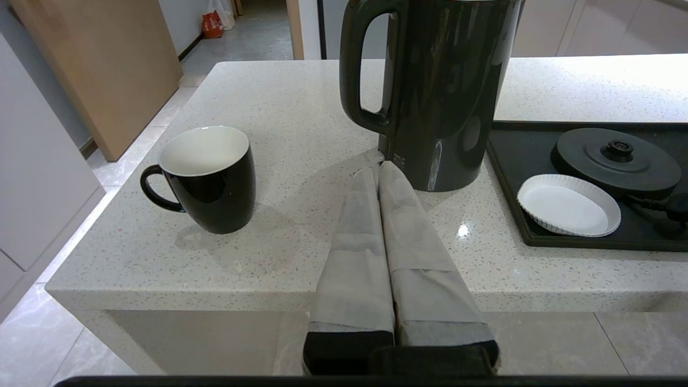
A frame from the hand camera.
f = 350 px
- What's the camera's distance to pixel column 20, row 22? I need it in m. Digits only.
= 1.39
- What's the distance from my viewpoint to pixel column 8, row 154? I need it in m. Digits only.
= 1.17
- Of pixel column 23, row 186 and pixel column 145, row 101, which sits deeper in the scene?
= pixel column 145, row 101
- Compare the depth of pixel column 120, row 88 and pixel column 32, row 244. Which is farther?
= pixel column 120, row 88
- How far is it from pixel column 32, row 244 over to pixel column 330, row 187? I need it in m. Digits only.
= 1.41
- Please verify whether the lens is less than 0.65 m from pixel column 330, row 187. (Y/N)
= Y
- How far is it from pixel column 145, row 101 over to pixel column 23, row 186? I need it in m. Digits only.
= 1.04
